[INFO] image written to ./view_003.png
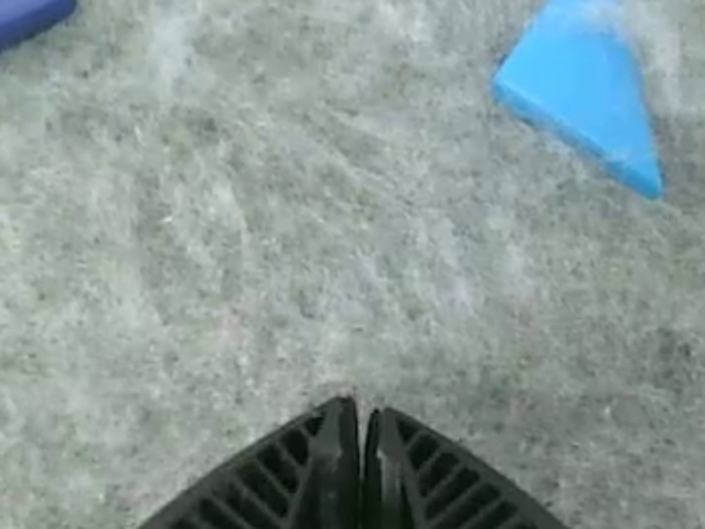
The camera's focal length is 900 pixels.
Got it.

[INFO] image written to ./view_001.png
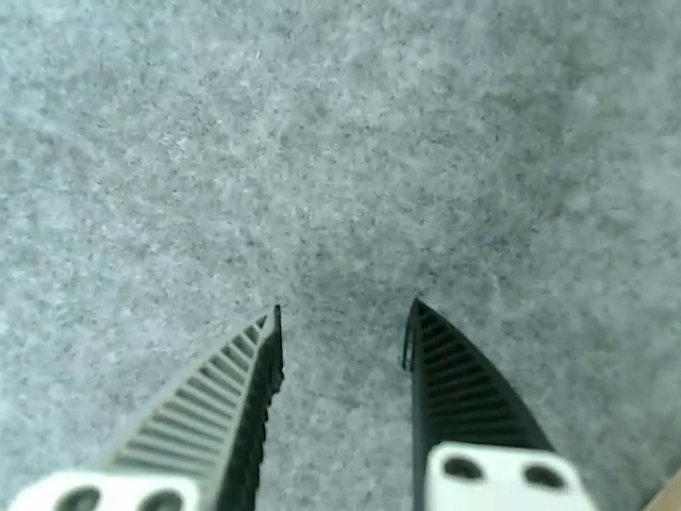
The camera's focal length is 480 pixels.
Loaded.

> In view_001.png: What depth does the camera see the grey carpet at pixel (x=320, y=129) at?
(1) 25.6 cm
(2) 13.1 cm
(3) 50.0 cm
(2) 13.1 cm
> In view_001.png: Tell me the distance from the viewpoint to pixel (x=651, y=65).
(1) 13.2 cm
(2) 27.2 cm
(1) 13.2 cm
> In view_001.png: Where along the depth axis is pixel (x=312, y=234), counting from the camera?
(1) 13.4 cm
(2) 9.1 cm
(1) 13.4 cm
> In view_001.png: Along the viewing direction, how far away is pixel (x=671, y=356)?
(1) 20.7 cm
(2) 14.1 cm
(2) 14.1 cm
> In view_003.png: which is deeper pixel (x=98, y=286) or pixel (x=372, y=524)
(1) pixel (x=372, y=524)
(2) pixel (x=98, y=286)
(2) pixel (x=98, y=286)
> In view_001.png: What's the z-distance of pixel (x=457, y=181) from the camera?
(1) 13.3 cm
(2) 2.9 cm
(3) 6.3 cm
(1) 13.3 cm
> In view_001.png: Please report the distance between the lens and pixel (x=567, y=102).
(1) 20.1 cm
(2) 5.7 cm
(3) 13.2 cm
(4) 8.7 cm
(3) 13.2 cm
